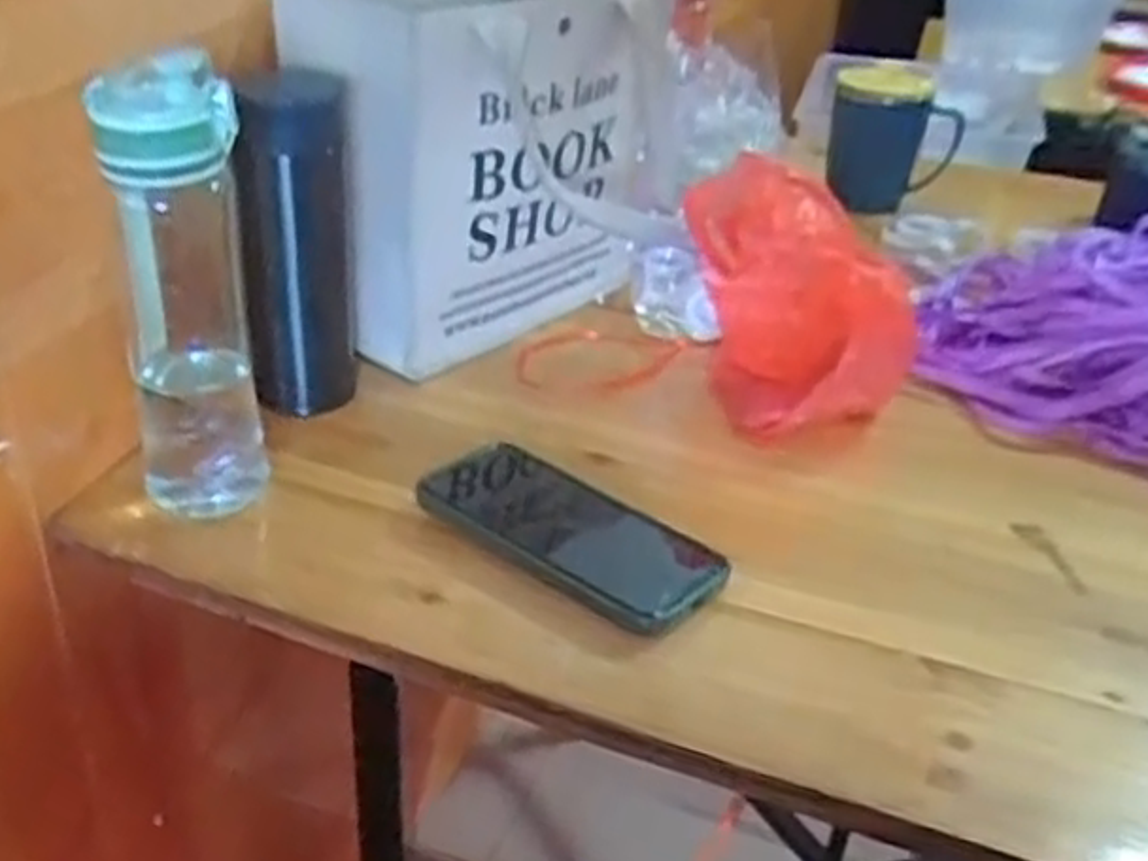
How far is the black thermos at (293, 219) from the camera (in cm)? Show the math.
Edge pixels: (289, 66), (300, 417)
Physical size parallel to the image plane ~ 20.6 cm
Size in the image = sqrt((300 - 289)**2 + (417 - 66)**2) = 351 px
Focal length ~ 1220 px
Distance = focal length * physical size / size in the image = 1220 * 20.6 / 351 = 71.6 cm
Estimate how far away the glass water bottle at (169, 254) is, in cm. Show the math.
Edge pixels: (154, 52), (228, 515)
Physical size parallel to the image plane ~ 24.4 cm
Size in the image = sqrt((228 - 154)**2 + (515 - 52)**2) = 469 px
Distance = focal length * physical size / size in the image = 1220 * 24.4 / 469 = 63.5 cm
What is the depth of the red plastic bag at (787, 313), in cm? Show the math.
Edge pixels: (760, 154), (760, 439)
Physical size parallel to the image plane ~ 17.2 cm
Size in the image = 439 - 154 = 285 px
Distance = focal length * physical size / size in the image = 1220 * 17.2 / 285 = 73.6 cm
